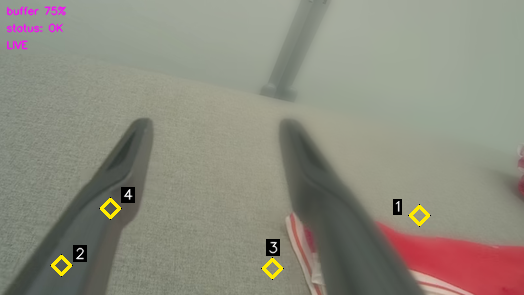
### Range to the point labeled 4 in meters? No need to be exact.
0.07 m

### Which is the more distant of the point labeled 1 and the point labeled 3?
The point labeled 1

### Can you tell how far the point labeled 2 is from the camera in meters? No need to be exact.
0.06 m

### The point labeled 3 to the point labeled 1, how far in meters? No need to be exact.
0.20 m

